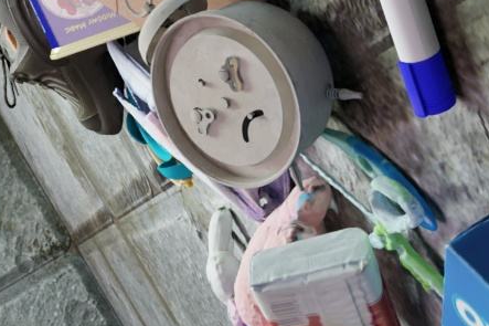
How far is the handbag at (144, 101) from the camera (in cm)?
76.9
